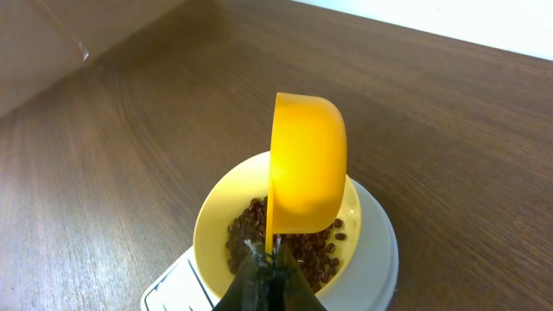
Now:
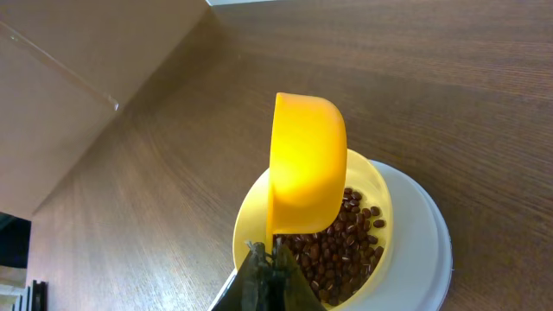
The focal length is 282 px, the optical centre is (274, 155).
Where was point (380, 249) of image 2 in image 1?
[336, 260]
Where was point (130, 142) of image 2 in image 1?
[94, 98]
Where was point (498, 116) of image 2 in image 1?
[460, 162]
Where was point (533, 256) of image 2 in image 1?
[462, 289]
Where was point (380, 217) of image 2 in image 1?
[342, 230]
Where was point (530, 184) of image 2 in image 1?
[472, 227]
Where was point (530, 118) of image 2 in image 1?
[484, 170]
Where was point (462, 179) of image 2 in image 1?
[418, 210]
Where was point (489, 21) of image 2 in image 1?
[469, 77]
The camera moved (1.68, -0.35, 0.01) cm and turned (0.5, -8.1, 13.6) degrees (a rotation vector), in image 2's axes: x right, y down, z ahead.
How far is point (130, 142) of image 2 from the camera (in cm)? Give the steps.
Match in image 1: (94, 98)
Lens distortion: small
Without the rotation = (94, 98) rotated by (-0.5, 8.1, -13.6) degrees = (138, 141)
Parallax in x = 138 - 130 = 8 px, too small to triangulate
Depth ~ 65.3 cm
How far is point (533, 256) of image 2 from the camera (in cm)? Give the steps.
Match in image 1: (462, 289)
Lens distortion: small
Without the rotation = (462, 289) rotated by (-0.5, 8.1, -13.6) degrees = (558, 250)
Parallax in x = 558 - 533 = 25 px
Pixels from centre = 558 - 274 = 284 px
Depth = (focal length * move right - pixels from centre * move ahead) / parallax = (282 * 1.68 - 284 * 0.01) / 25 = (473.76 - 2.84) / 25 = 470.92 / 25 = 18.8 cm
